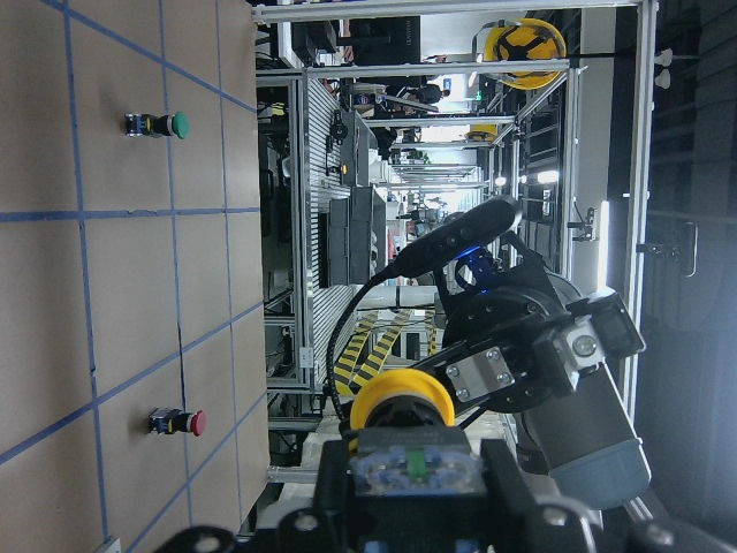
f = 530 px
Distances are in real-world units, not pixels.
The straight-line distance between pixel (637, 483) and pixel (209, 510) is 935 millimeters.
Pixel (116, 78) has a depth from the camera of 726 millimeters.
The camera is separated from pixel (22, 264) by 561 millimeters.
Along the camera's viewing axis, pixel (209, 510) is 1052 millimeters out.
